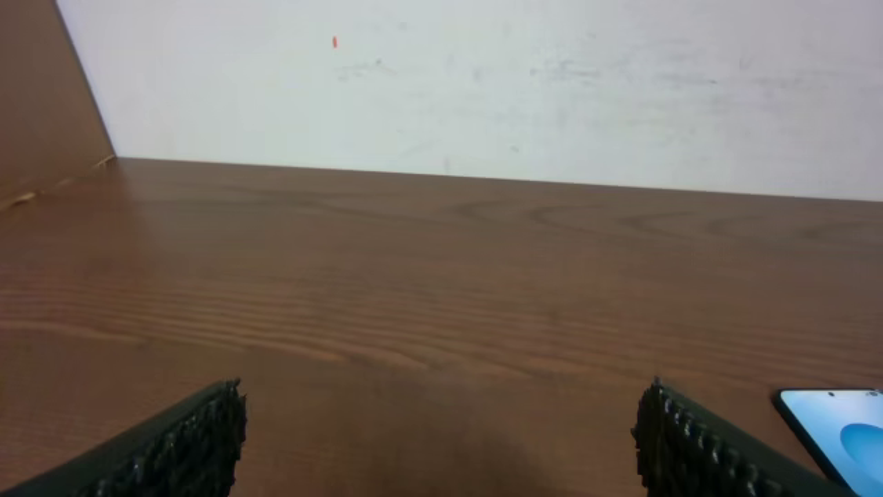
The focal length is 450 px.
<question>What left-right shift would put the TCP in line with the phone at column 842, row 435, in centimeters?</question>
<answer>24.5 centimeters right</answer>
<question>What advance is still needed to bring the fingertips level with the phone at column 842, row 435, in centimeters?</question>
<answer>12.5 centimeters</answer>
